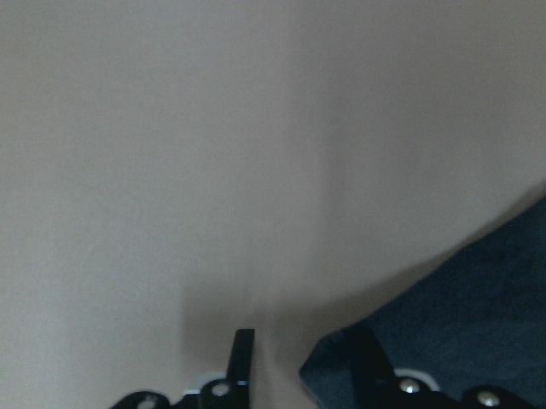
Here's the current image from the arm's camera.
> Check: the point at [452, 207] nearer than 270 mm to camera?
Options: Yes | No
Yes
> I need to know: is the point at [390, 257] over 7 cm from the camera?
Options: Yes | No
Yes
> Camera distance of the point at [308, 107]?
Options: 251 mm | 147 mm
147 mm
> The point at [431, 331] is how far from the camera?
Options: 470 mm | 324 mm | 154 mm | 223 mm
154 mm
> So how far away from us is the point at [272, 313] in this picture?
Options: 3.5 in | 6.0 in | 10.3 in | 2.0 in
6.0 in
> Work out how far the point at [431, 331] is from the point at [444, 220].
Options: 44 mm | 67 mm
44 mm
